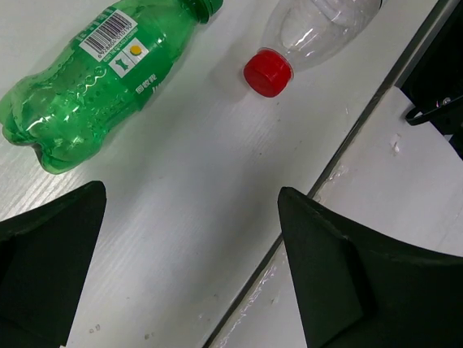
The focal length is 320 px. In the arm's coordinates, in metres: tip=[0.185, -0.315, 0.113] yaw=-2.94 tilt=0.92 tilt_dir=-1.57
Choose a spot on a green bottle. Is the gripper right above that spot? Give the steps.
Green bottle: at (90, 80)
Going straight down, the gripper lands at: (162, 178)
Gap right in the image ≈ -0.048 m
Gap up in the image ≈ 0.059 m
Image right, in the arm's axes = (cos(yaw), sin(yaw)) = (cos(-2.94), sin(-2.94)) = (-0.980, -0.200)
Image up, in the arm's axes = (-sin(yaw), cos(yaw)) = (0.200, -0.980)
Move = gap right × image right + gap up × image up = -0.048 × (-0.980, -0.200) + 0.059 × (0.200, -0.980) = (0.059, -0.048) m
Goal = tip + move = (0.185, -0.315) + (0.059, -0.048) = (0.244, -0.363) m
Length of the move = √(0.059² + (-0.048)²) = 0.076 m
Lined up (within 0.02 m)? 0.076 ≥ 0.02, so no
